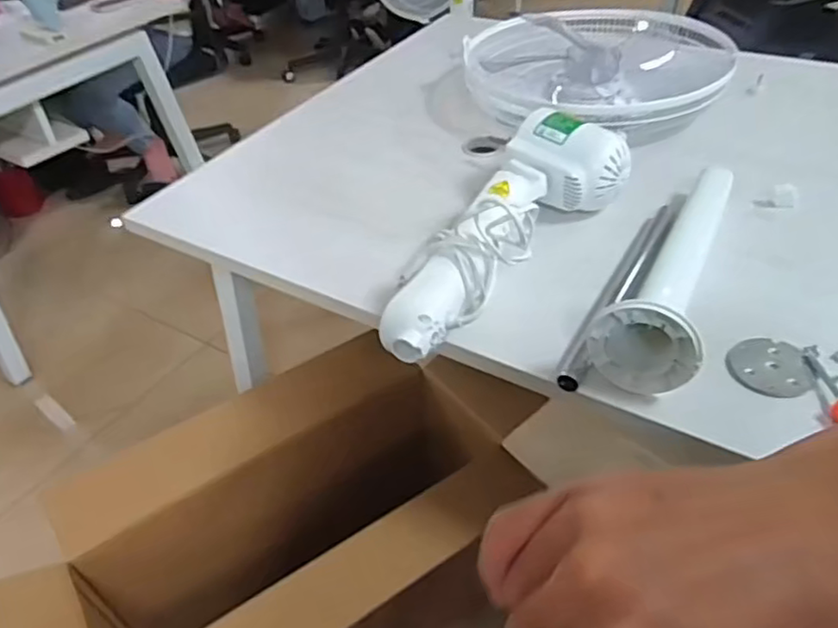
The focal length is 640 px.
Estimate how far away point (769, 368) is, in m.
0.657
